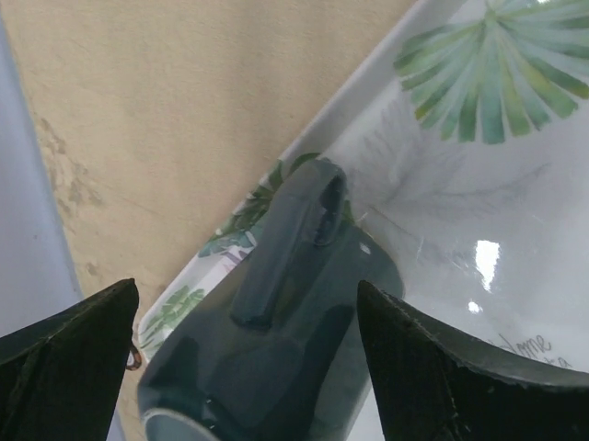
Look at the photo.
Prompt: What's the depth of the spot at (73, 86) in this frame?
Response: 0.244 metres

Prompt: Looking at this photo, what's the depth of the spot at (58, 109)?
Response: 0.259 metres

Prompt: What's the z-distance of the spot at (83, 397) from the camera?
Response: 0.098 metres

Prompt: Could you tell me how far apart the spot at (83, 397) and the spot at (200, 359) really are?
Response: 0.031 metres

Prompt: Can you measure the spot at (58, 109) to the spot at (111, 218)?
Response: 0.082 metres

Prompt: Compute the depth of the spot at (49, 147) in camera coordinates.
Response: 0.278 metres

